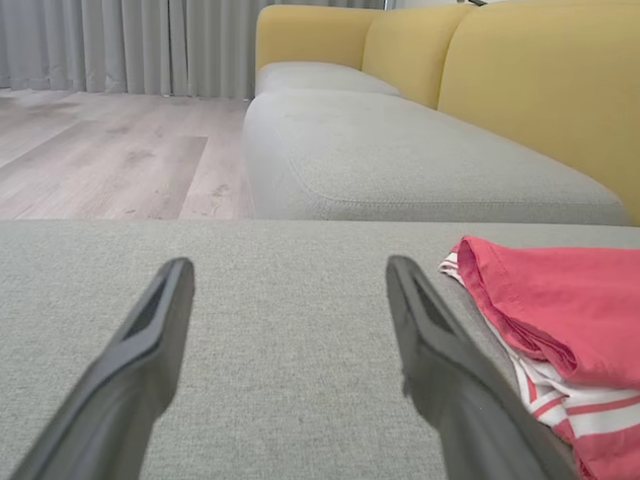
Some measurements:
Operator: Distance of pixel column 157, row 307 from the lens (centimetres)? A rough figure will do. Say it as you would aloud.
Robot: nine centimetres
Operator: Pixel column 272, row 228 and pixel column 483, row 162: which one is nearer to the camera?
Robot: pixel column 272, row 228
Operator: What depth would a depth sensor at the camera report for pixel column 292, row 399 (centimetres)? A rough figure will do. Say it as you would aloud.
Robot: twenty-five centimetres
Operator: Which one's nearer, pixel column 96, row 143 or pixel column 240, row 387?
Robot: pixel column 240, row 387
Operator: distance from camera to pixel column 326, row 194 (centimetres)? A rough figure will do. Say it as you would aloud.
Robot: seventy-one centimetres
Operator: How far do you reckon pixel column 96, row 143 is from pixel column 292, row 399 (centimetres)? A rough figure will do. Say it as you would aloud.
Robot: two hundred twenty-one centimetres
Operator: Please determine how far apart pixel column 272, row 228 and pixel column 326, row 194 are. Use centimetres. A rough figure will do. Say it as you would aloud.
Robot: twenty-six centimetres
